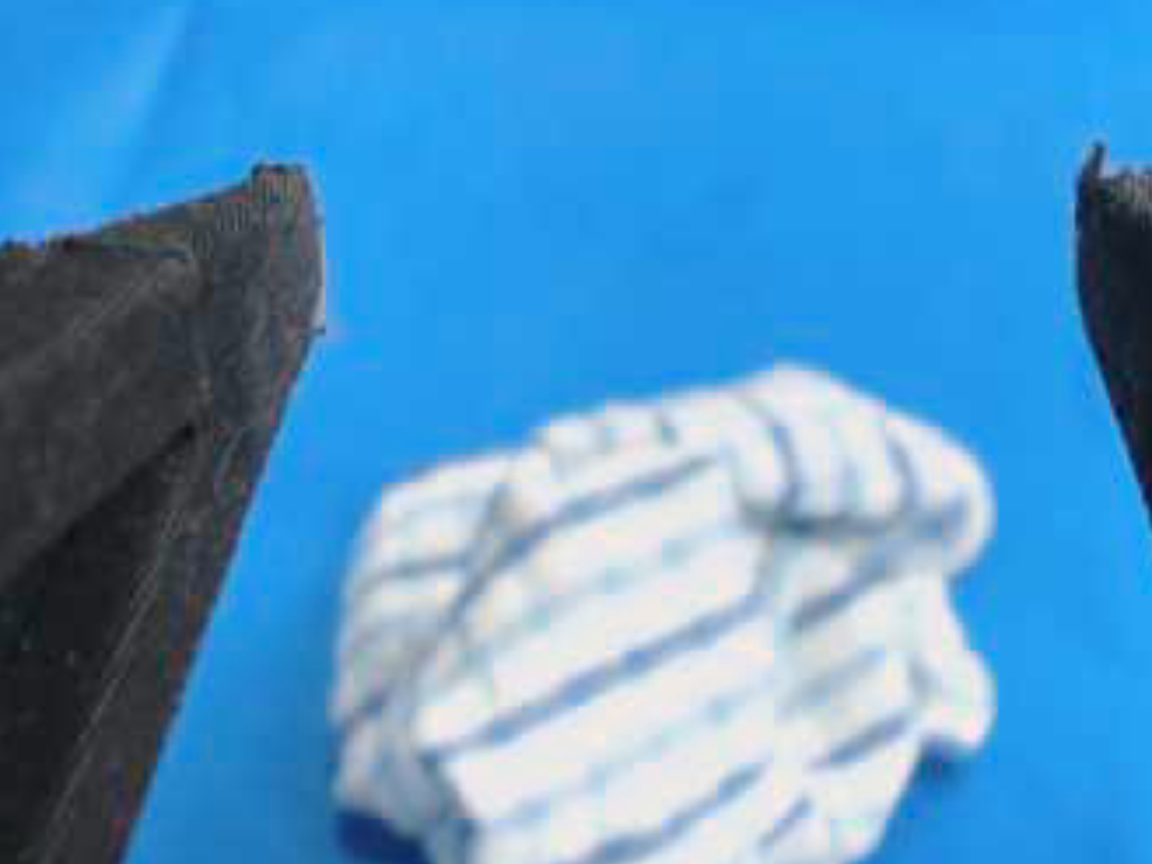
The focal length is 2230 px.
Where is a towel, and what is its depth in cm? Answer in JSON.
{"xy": [660, 631], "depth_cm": 36.3}
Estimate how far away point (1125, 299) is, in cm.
15.3
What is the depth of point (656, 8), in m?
0.65
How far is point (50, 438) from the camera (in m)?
0.12
